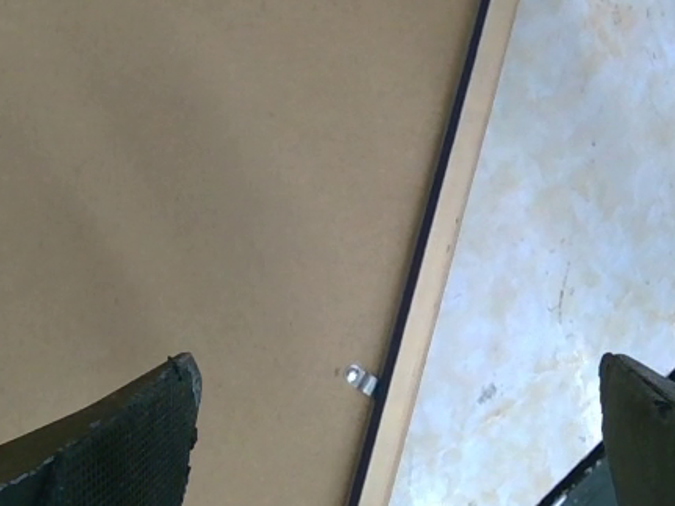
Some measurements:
depth from camera for the spot at (334, 57)
Measure in centimetres. Reply in plain English.
Approximately 26.8 cm.
Identify whichever of the spot at (602, 459) and the spot at (320, 395) lies farther from the camera. Reply in plain English.
The spot at (602, 459) is the farther one.
Less than 6 cm from the camera: is that where the spot at (50, 486) is?
Nope
closest to cam between the spot at (644, 8) and the spot at (439, 245)? Reply in plain English.
The spot at (439, 245) sits closer.
please estimate depth for the spot at (663, 130)
Measure in centimetres. Reply in plain English.
Looks like 37.5 cm.
distance the spot at (334, 57) and the spot at (644, 8)
Measure in centimetres. Reply in plain English.
Best guess: 20.0 cm.
